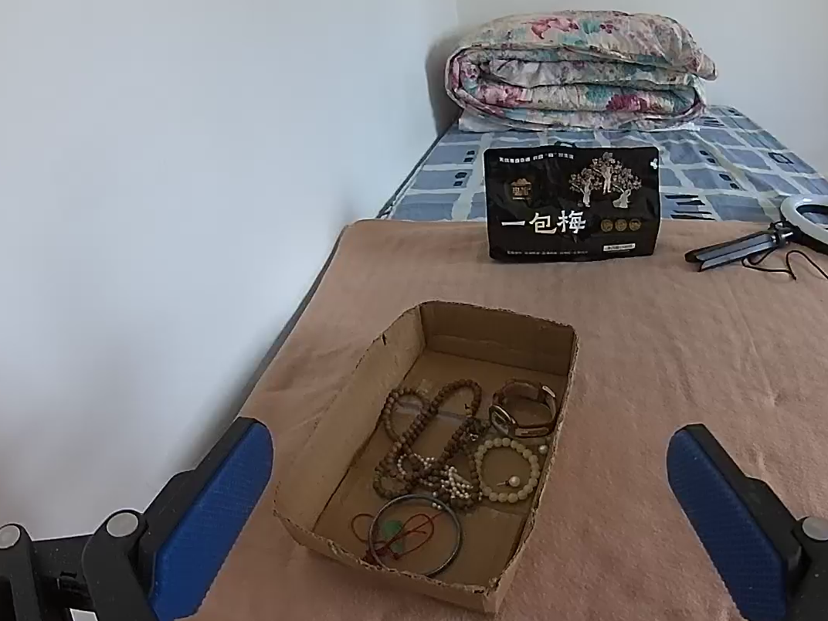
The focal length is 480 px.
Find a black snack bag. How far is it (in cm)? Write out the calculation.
Pixel: (556, 204)
Edges: (571, 145), (574, 259)
Apparent size = √((574 - 571)² + (259 - 145)²) = 114 px
Real size ≈ 15.2 cm
Distance = focal length × real size / apparent size = 480 × 15.2 / 114 = 64.0 cm
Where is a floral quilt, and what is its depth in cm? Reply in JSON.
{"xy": [565, 68], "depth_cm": 114.8}
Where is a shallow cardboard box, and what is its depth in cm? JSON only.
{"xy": [436, 343], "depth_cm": 49.1}
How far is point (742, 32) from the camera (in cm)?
135.3
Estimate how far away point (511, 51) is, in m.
1.120
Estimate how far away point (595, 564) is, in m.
0.294
